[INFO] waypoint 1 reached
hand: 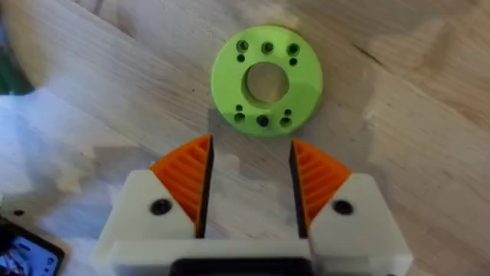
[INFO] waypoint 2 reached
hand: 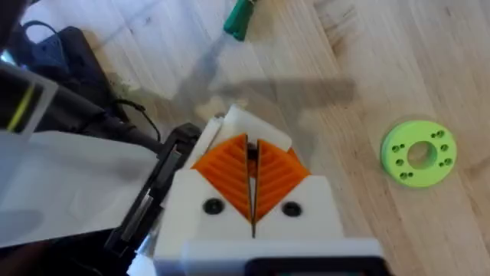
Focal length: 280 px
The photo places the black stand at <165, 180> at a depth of 190 mm.
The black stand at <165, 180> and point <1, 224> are 86 mm apart.
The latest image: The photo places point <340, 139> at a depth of 379 mm.
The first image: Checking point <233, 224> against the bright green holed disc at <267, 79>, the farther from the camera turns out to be point <233, 224>.
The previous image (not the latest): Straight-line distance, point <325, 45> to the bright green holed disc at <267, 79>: 53 mm.
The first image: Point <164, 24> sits 232 mm from the camera.
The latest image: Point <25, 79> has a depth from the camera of 94 mm.
